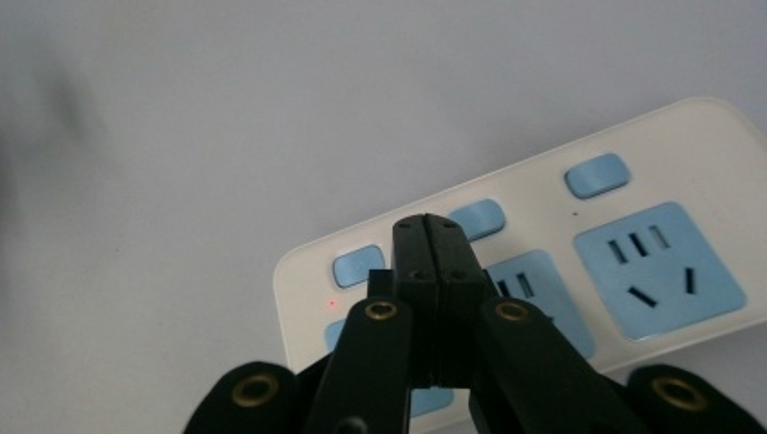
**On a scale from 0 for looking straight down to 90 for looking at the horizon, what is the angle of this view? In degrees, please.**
about 25 degrees

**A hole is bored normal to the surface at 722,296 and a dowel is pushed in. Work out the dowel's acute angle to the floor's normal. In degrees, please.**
about 1 degree

